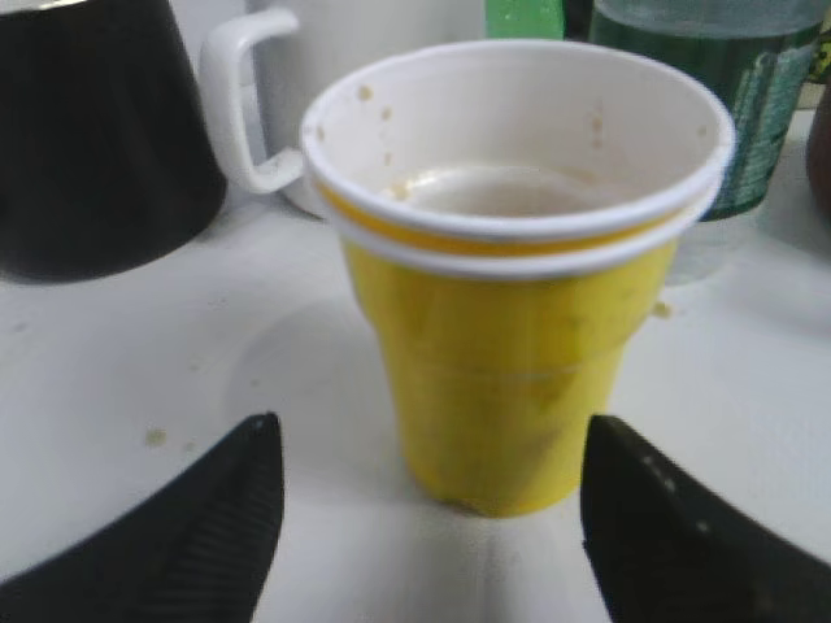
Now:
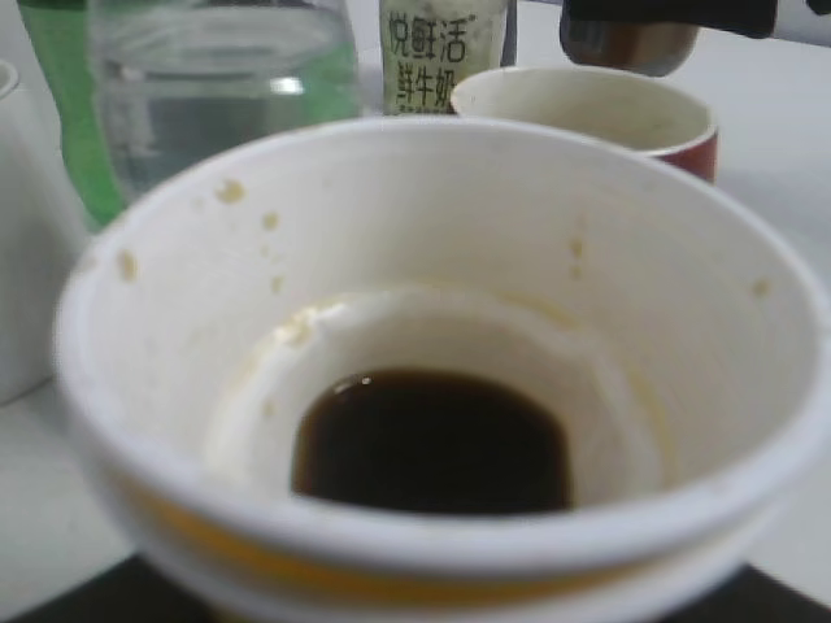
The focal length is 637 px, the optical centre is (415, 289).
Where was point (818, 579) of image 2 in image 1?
out of view
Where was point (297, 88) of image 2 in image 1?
out of view
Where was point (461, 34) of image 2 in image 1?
out of view
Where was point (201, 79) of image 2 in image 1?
out of view
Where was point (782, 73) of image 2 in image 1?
out of view
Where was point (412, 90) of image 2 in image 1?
out of view
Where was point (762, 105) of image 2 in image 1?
out of view
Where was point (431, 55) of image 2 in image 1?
out of view
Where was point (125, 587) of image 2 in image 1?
on the gripper
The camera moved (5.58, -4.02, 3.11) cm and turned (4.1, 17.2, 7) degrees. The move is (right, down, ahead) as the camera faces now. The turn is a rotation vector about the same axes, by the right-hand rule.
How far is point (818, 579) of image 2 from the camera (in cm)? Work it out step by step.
Same point in image 1: out of view, so can't triangulate
Depth by eye ≈ 15.6 cm
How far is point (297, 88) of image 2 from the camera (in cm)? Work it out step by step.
Same point in image 1: out of view, so can't triangulate
Depth by eye ≈ 13.4 cm
